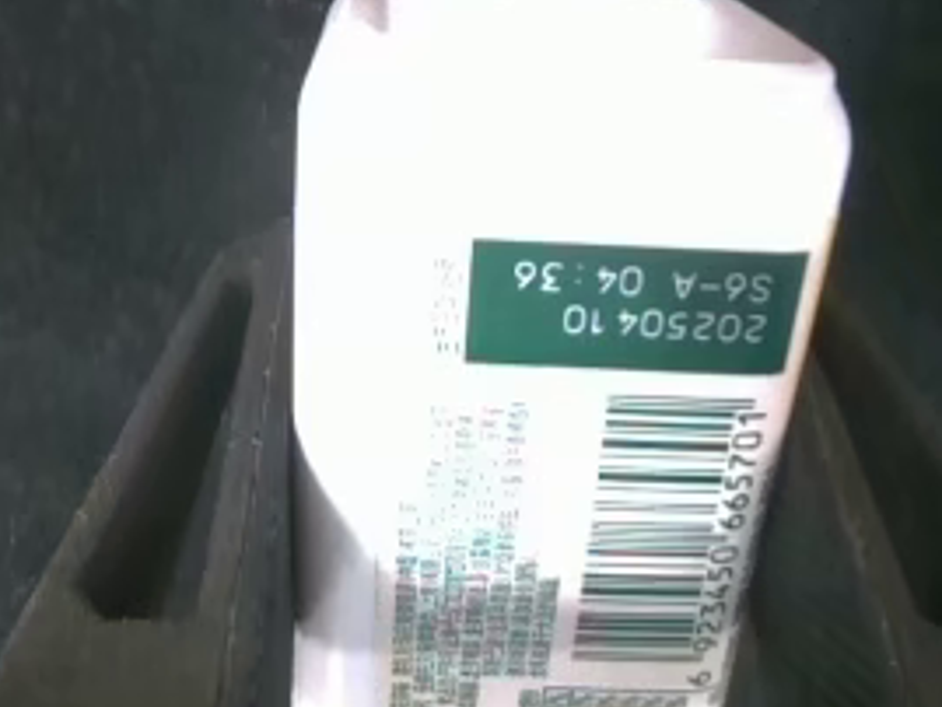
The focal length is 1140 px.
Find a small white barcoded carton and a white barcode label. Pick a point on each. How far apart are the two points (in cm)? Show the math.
Small white barcoded carton: at (576, 134), depth ≈ 9.0 cm
White barcode label: at (660, 547), depth ≈ 10.7 cm
Gap in the image plane ≈ 3.7 cm
Depth gap = 10.7 − 9.0 = 1.7 cm
Total distance = √(gap in the image plane² + depth gap²) = √(3.7² + 1.7²) = 4.1 cm
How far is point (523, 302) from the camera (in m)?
0.096
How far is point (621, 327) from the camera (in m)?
0.096
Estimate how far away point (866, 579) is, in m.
0.089
